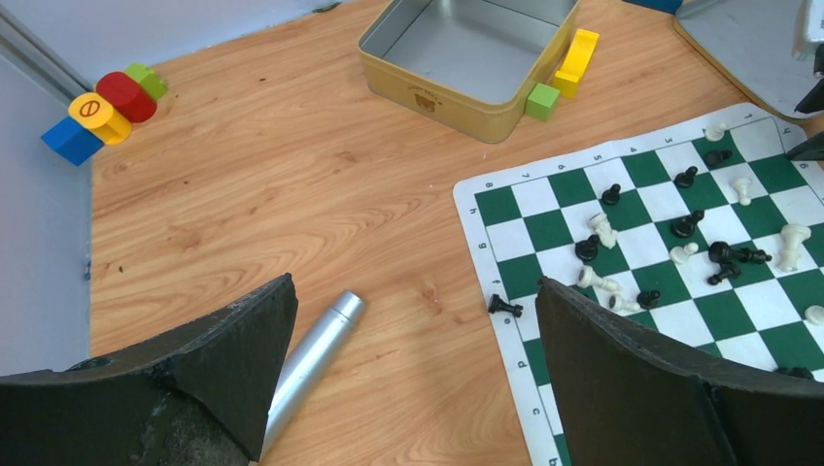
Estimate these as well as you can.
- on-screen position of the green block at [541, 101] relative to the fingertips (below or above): Above
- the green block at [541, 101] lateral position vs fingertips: Right by 5 inches
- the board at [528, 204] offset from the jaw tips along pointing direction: 8 inches
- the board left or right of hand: Right
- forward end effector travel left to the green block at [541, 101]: 12 inches
